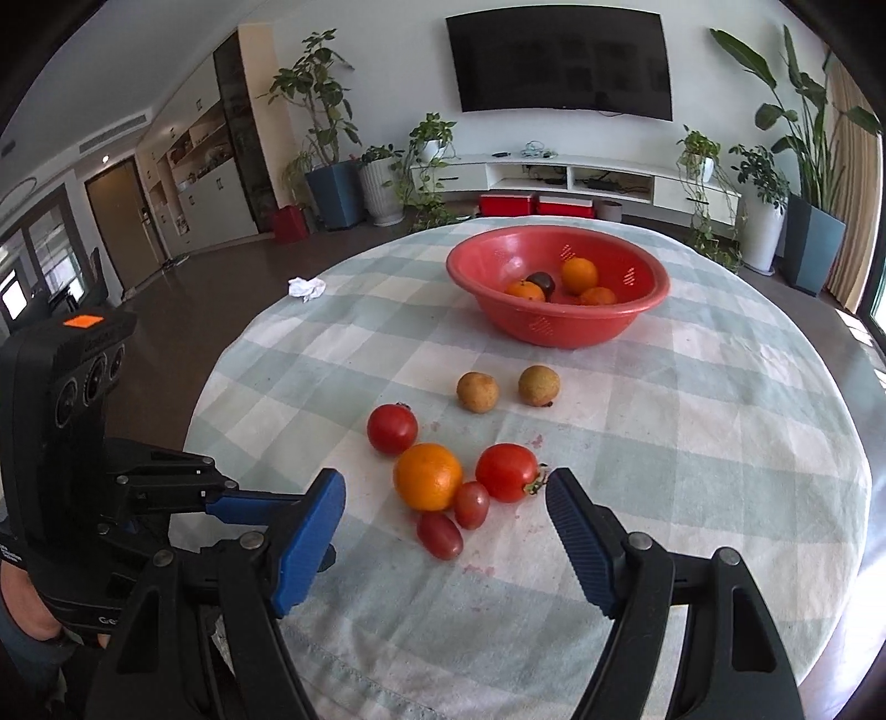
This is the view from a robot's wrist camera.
Question: What is the position of the white tissue in mm, measured from the camera along the axes x right, y down, z forward?
Answer: [-176, -120, 386]

